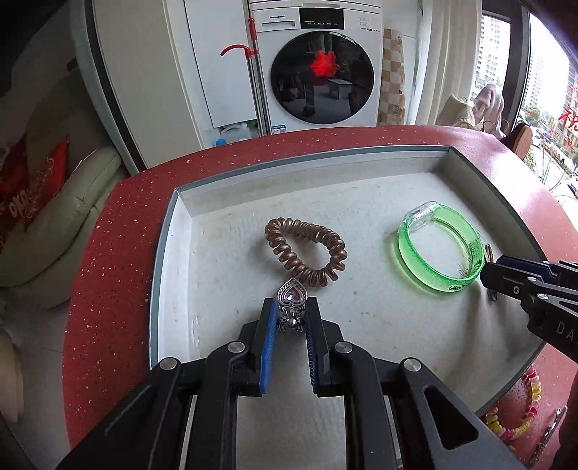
Of the two, point 237,135 and point 316,254, the one nearest the camera is point 316,254.
With point 186,398 set to zero depth, point 366,166 sits at 136 mm.
From the viewpoint of this photo, point 439,332 is 112 mm away.
From where the picture was taken, point 151,260 is about 173 mm away.
The z-distance from the camera to point 257,157 is 253 mm.
Point 151,260 and point 439,332 sit about 233 mm from each other.
